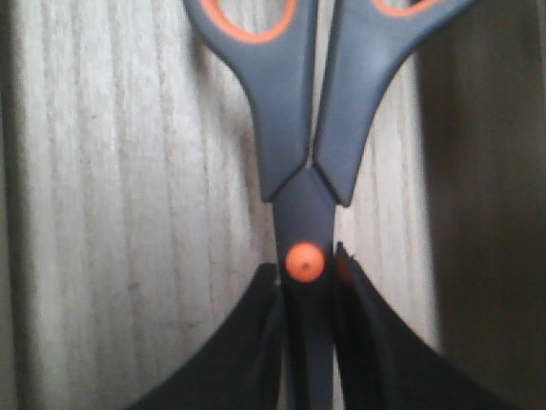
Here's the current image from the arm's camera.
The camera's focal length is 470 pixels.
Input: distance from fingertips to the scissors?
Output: approximately 0.8 cm
